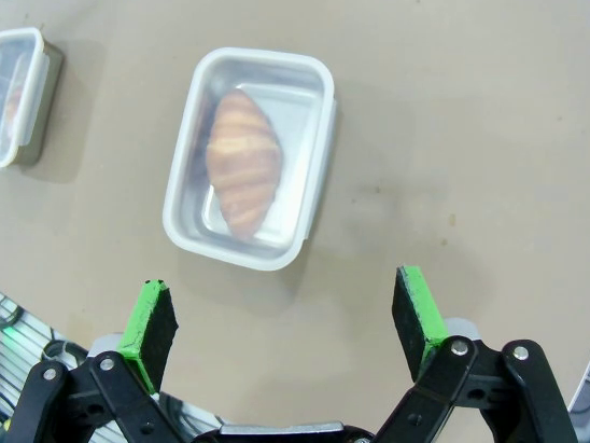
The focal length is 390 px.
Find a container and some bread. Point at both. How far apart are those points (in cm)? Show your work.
Container: pixel (291, 86), depth ≈ 38.8 cm
Bread: pixel (243, 151), depth ≈ 36.5 cm
Gap across the image ≈ 8.2 cm
Depth gap = 38.8 - 36.5 = 2.3 cm
Distance = sqrt(gap across the image^2 + depth gap^2) = sqrt(8.2^2 + 2.3^2) = 8.5 cm
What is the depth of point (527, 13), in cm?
33.6
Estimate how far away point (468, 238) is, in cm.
34.6
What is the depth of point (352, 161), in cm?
37.6
